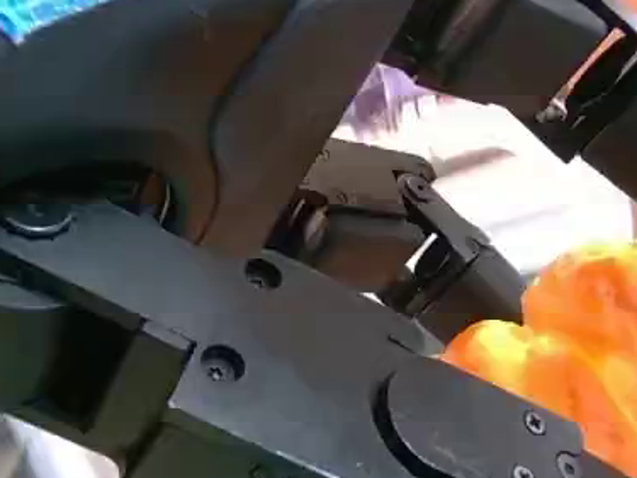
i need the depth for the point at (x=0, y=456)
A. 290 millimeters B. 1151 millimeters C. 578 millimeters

B

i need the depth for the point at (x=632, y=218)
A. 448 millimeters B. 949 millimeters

B

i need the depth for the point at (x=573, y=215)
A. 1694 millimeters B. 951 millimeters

B

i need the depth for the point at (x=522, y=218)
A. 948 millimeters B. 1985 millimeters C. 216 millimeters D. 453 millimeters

A

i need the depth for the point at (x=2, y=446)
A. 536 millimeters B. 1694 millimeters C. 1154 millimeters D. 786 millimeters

C

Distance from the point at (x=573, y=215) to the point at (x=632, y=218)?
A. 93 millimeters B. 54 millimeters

A

